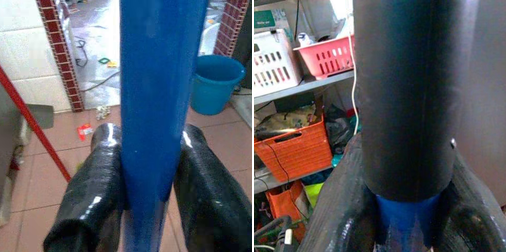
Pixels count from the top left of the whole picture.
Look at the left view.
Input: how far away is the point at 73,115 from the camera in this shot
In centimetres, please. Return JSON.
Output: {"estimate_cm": 123.3}
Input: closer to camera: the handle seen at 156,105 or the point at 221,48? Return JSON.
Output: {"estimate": "handle seen at 156,105"}
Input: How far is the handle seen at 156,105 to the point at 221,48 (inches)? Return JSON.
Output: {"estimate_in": 54.4}
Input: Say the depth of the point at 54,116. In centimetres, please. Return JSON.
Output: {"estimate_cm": 123.4}
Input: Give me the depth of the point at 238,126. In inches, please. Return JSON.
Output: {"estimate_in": 43.7}
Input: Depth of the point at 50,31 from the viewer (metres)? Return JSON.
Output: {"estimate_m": 0.958}
